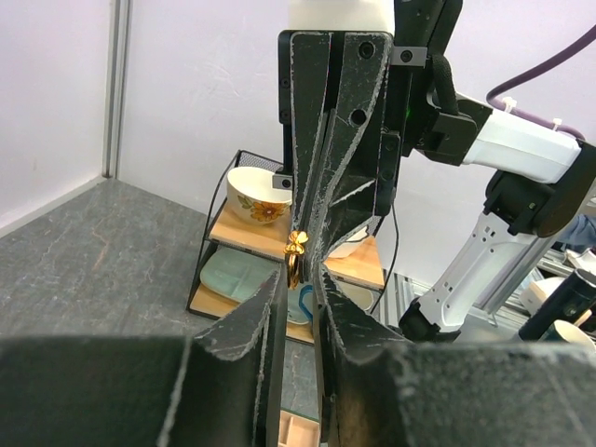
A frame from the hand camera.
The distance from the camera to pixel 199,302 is 635 millimeters.
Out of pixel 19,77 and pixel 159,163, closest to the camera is pixel 19,77.
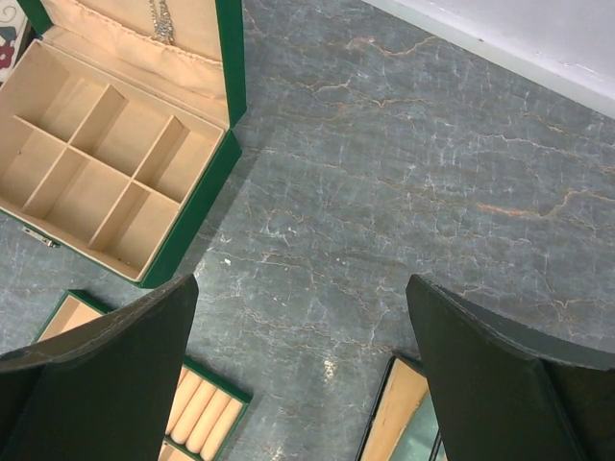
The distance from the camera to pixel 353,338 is 385 millimeters.
